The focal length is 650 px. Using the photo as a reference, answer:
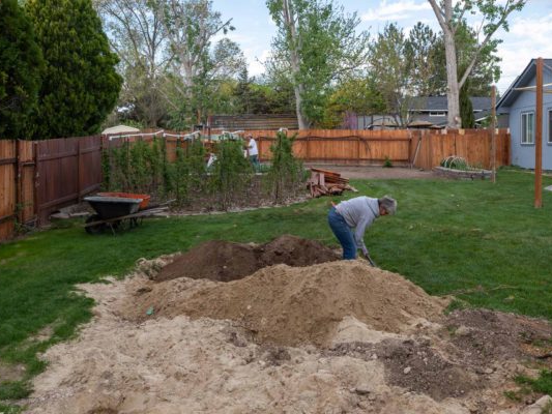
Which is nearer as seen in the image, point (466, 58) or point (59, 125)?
point (59, 125)

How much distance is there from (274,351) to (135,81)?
136 ft

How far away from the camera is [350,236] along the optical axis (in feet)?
27.8

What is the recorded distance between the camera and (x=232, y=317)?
6.83m

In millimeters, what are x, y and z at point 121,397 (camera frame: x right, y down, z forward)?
(-1174, 1453, 4938)

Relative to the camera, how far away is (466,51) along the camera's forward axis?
46165 mm

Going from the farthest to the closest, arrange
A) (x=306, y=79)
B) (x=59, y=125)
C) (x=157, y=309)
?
1. (x=306, y=79)
2. (x=59, y=125)
3. (x=157, y=309)

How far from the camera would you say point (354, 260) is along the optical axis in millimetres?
7801

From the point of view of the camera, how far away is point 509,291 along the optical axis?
25.5ft

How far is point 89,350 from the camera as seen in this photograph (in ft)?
20.0

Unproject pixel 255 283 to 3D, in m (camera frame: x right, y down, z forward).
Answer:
(-0.24, 0.87, 7.38)

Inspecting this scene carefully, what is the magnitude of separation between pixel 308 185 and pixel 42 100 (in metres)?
7.17

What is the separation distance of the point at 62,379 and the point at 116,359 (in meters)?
0.49

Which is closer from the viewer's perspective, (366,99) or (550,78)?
(550,78)

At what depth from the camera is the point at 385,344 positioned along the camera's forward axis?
18.4 feet

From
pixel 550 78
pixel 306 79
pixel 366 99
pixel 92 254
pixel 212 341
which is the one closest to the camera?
pixel 212 341

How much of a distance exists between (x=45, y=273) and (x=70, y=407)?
15.1 ft

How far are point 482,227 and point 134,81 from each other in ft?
121

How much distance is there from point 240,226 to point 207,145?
679 centimetres

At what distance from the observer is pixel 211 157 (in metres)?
16.4

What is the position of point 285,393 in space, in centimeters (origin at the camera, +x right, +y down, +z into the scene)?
(7, 140, 487)

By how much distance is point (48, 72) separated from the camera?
53.4 ft

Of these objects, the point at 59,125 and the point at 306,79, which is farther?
the point at 306,79
